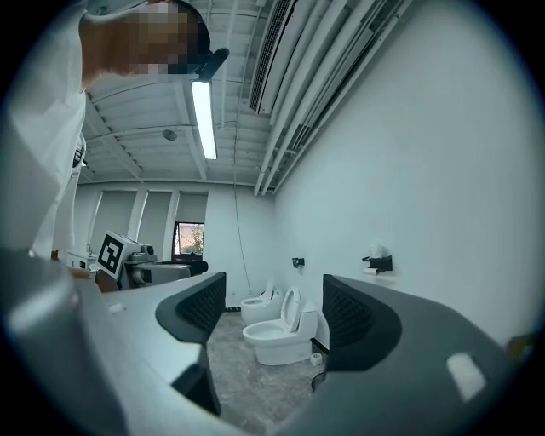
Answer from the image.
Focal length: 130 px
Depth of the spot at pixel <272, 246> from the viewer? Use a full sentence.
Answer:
In this image, the depth of the spot at pixel <272, 246> is roughly 2.81 m.
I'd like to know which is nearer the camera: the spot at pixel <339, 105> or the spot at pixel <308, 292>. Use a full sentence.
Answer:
When the spot at pixel <339, 105> and the spot at pixel <308, 292> are compared by distance to the camera, the closer is the spot at pixel <339, 105>.
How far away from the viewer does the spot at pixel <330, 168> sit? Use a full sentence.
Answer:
Along the camera's viewing axis, the spot at pixel <330, 168> is 1.26 m out.
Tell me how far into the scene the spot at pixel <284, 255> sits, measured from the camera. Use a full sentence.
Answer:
The estimated depth of the spot at pixel <284, 255> from the camera is 2.37 m.
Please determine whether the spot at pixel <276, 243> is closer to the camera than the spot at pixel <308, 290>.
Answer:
no
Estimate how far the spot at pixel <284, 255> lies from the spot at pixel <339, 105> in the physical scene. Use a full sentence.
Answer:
The spot at pixel <339, 105> and the spot at pixel <284, 255> sit about 2.41 m from each other.
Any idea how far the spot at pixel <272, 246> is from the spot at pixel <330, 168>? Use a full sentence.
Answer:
Between the spot at pixel <272, 246> and the spot at pixel <330, 168>, the distance is 2.05 m.
